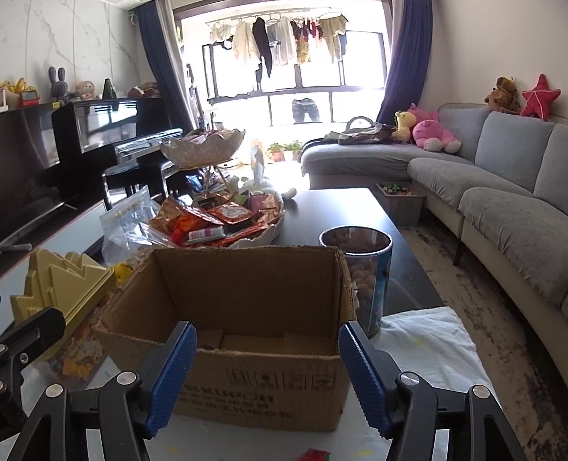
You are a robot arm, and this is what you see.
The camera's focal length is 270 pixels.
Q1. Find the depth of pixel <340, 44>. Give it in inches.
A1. The camera is 106.4 in from pixel <340, 44>.

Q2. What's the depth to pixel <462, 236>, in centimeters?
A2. Estimated at 107.5 cm.

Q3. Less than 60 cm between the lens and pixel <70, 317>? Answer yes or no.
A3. yes

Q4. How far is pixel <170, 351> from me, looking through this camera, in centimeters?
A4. Its depth is about 8.5 cm.

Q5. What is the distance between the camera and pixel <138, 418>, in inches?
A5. Roughly 2.1 in.

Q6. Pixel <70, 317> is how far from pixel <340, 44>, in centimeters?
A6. ~360.8 cm

